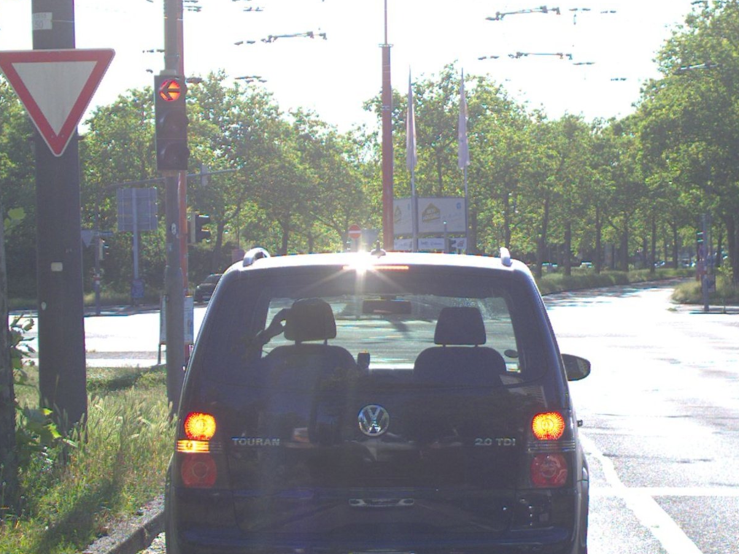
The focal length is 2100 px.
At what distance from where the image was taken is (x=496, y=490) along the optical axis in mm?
7985

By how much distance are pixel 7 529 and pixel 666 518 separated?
446cm

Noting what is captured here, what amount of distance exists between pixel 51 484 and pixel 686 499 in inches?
186

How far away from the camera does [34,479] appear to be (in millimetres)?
12338

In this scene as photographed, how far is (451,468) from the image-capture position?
801 cm

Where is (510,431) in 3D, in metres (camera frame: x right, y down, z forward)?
(0.54, 0.59, 8.00)

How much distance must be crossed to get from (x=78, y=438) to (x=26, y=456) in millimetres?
1157

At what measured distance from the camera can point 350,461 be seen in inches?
316

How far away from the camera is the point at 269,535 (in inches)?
313

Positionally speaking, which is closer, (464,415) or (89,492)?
(464,415)

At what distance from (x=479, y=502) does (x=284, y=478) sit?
75 cm

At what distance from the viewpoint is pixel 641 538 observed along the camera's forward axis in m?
12.3

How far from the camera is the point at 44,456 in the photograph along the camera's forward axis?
12.8 m

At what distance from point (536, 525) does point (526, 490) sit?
0.46 feet

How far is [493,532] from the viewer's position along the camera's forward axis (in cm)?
801

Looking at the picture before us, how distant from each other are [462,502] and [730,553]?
4146 millimetres

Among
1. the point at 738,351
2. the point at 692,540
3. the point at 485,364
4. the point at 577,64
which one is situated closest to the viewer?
the point at 485,364

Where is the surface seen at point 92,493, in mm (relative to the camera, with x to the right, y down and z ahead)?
(-1692, 1313, 12891)

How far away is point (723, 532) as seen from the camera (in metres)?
12.6

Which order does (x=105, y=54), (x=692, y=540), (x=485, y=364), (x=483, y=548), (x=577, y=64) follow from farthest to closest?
(x=577, y=64) > (x=105, y=54) > (x=692, y=540) > (x=485, y=364) > (x=483, y=548)

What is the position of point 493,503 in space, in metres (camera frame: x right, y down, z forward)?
(0.48, 0.86, 8.03)

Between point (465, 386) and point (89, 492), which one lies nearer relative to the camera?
point (465, 386)
